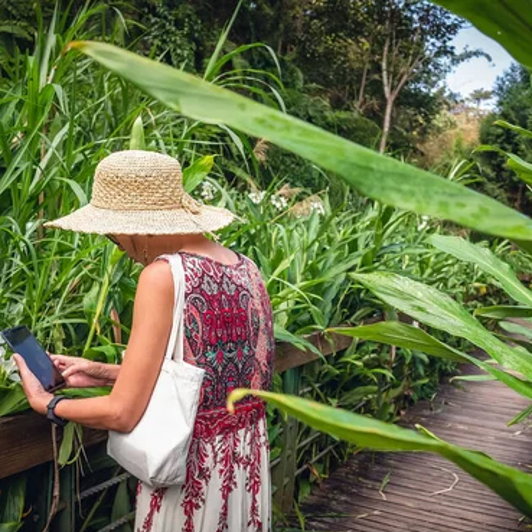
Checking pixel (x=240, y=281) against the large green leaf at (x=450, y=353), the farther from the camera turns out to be pixel (x=240, y=281).
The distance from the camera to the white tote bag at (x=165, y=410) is 2.0 m.
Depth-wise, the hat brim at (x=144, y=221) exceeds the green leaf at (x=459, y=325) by 0.6 m.
